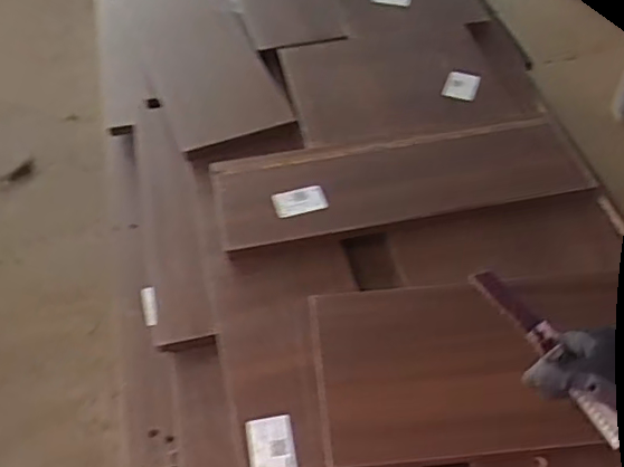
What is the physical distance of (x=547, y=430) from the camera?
25.43 inches

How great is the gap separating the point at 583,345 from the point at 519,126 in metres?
0.48

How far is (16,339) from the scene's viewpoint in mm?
1681

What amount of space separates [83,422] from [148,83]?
0.86 metres

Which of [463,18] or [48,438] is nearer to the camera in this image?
[463,18]

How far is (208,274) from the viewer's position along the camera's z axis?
81.0 centimetres

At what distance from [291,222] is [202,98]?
303mm

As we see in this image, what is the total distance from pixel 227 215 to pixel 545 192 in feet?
1.41

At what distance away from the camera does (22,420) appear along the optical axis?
1.47 meters

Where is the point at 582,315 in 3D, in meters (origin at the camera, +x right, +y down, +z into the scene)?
(0.305, 0.093, 0.737)

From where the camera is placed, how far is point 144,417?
758 mm

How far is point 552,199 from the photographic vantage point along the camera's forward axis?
87.9 cm

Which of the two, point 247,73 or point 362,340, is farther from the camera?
point 247,73

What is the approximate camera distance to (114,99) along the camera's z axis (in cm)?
103.8

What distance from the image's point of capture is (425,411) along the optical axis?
657mm

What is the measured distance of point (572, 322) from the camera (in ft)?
2.41

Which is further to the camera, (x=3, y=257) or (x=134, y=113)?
(x=3, y=257)

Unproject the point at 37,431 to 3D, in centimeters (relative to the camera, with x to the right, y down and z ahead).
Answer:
(-60.8, 44.0, 144.7)

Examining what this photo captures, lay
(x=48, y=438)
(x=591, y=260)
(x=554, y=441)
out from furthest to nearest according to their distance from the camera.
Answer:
(x=48, y=438) > (x=591, y=260) > (x=554, y=441)

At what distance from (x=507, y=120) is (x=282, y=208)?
0.40m

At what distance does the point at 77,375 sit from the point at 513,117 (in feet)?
3.75

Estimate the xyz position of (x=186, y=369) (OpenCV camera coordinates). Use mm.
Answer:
(-145, 157, 753)

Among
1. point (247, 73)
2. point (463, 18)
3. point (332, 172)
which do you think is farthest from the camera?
point (463, 18)
